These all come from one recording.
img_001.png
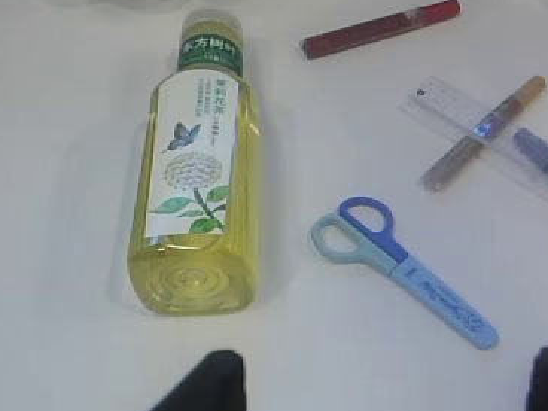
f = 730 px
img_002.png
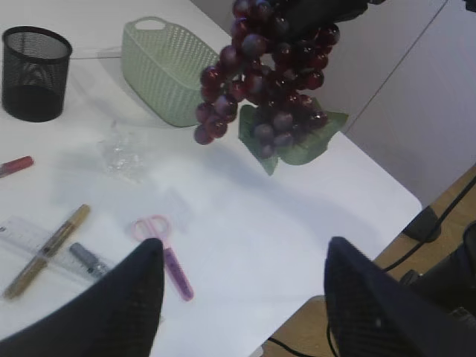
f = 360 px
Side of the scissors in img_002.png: left.
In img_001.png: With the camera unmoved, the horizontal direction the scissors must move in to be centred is left.
